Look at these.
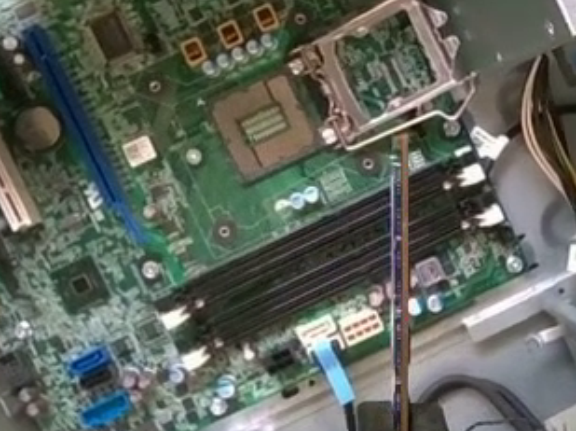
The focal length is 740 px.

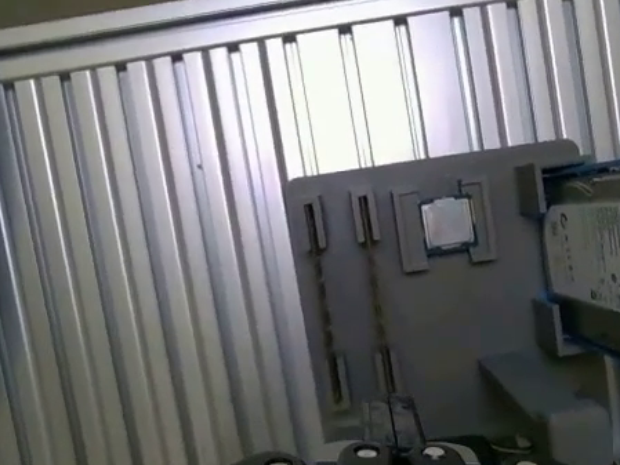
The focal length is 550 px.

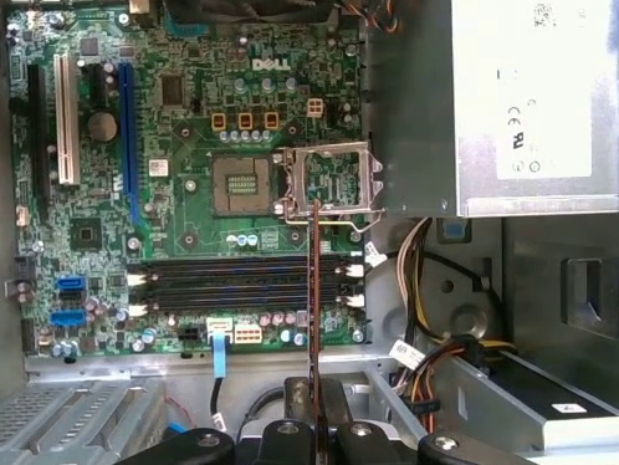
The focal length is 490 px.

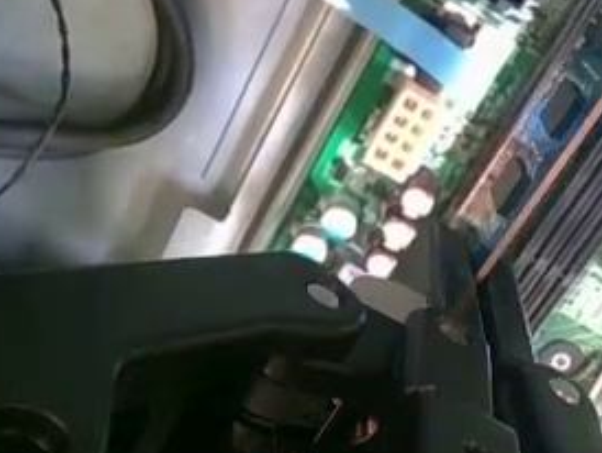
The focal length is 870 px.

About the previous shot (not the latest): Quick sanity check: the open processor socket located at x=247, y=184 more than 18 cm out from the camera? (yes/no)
yes

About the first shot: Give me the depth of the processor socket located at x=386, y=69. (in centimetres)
about 34.3 cm

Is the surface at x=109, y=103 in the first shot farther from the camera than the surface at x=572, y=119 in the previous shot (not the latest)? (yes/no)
yes

